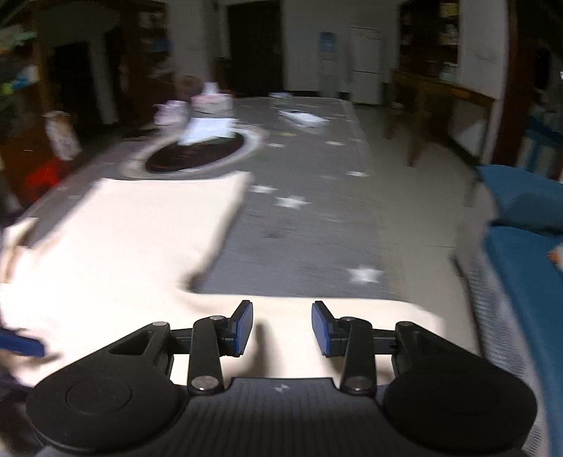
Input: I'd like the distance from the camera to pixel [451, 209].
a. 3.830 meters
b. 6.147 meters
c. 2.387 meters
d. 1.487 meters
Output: d
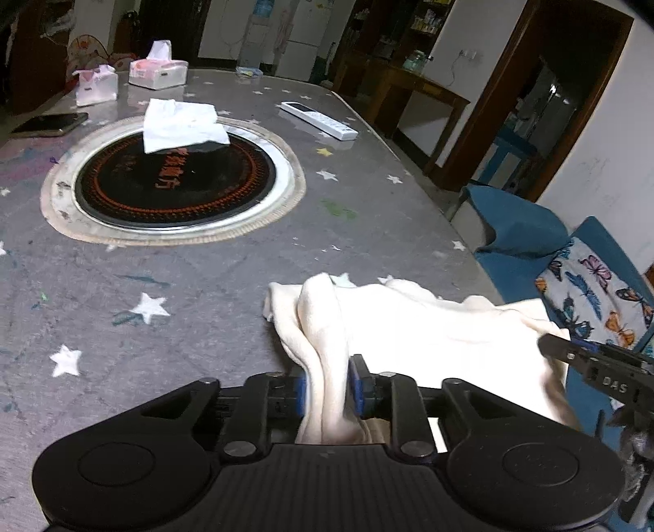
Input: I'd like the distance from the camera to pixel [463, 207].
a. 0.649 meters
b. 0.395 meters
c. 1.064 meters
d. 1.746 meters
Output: c
